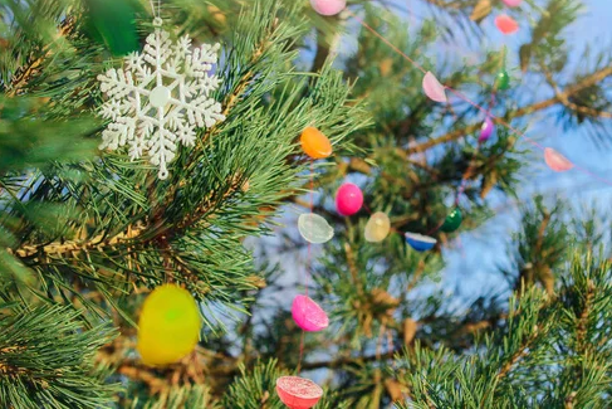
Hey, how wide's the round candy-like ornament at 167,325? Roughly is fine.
37 millimetres.
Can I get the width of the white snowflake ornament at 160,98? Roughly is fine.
85 millimetres.
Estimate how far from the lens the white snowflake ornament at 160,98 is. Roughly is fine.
676 millimetres.
